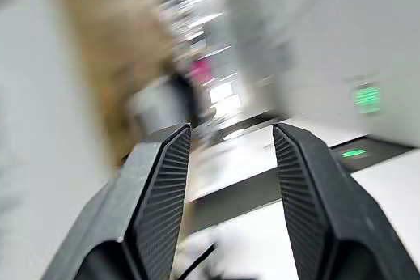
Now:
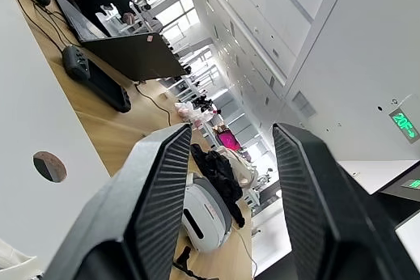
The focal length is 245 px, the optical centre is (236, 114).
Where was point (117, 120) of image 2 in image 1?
out of view
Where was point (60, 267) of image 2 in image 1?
on the gripper
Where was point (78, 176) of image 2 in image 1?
[24, 18]
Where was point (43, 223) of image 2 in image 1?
out of view
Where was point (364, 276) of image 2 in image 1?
on the gripper
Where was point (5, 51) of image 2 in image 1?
out of view
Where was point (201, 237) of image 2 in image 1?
hidden
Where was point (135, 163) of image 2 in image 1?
on the gripper
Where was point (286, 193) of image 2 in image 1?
on the gripper
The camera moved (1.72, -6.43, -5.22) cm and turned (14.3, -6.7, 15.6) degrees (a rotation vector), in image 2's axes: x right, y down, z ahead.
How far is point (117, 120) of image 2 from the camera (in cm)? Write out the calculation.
In image 1: out of view, so can't triangulate
Depth by eye ≈ 64.1 cm
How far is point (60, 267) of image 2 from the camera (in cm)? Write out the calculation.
In image 1: it moves with the camera, so can't triangulate
Depth by eye ≈ 5.1 cm
